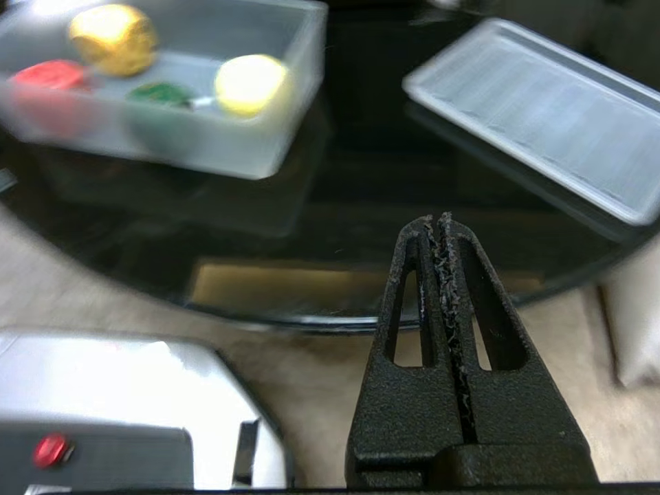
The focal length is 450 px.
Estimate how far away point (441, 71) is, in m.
0.47
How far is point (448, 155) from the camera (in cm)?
42.8
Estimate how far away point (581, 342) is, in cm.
77.2
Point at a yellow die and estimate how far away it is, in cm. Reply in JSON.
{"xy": [111, 31], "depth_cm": 41.7}
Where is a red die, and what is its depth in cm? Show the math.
Position in the image: (56, 111)
Edge pixels: (44, 62), (63, 138)
Apparent size = √((63 - 44)² + (138 - 62)²) = 78 px
Actual size ≈ 6.8 cm
Distance = focal length × actual size / apparent size = 450 × 6.8 / 78 = 39.2 cm
